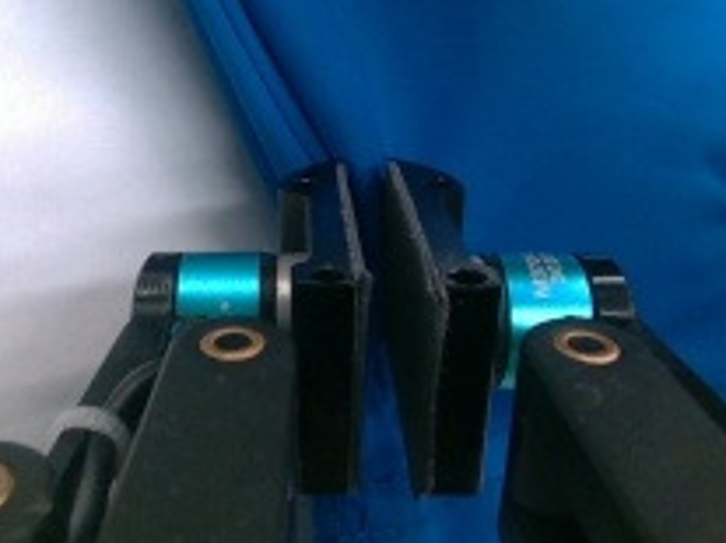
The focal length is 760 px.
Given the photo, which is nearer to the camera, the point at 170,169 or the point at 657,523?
the point at 657,523

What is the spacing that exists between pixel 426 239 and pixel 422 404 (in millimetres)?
19

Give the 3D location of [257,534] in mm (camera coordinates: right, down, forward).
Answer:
(-7, 18, 53)

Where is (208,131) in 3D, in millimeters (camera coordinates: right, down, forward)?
(-25, -22, 118)

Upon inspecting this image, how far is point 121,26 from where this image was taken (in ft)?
0.404

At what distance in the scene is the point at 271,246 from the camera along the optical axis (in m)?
0.114

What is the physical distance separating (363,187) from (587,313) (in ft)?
0.141

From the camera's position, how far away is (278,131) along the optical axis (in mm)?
110

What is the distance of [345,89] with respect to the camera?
12.2 cm

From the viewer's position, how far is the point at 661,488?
5.9 cm

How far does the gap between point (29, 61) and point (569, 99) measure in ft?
0.364

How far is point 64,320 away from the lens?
0.101 m

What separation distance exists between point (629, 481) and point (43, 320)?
7.4 cm

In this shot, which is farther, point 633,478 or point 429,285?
point 429,285

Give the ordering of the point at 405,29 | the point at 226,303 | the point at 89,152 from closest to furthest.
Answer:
the point at 226,303
the point at 89,152
the point at 405,29

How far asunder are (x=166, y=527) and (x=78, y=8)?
0.320ft

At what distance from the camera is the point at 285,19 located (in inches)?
4.76

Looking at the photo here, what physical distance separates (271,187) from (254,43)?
2.3 cm

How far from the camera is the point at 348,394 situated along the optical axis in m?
0.085

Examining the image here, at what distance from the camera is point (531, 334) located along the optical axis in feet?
0.257

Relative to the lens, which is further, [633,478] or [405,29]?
[405,29]

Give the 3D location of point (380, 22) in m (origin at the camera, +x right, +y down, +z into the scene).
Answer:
(0.003, -0.046, 0.138)

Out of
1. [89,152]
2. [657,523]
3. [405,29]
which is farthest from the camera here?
[405,29]
